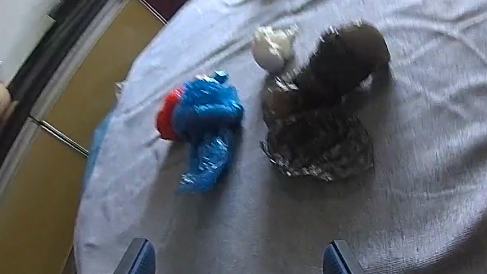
Prompt: where is the dark crumpled wrapper relative to the camera? answer as x, y, z in inches, using x forward, y left, z up.
Response: (9.8, -3.4, 2.7)

Prompt: Hey, could you tell me where the small white wad sits relative to the gripper camera? Give me x, y, z in inches, with the axes defined as x forward, y left, z up.
Response: (13.8, -1.5, 4.4)

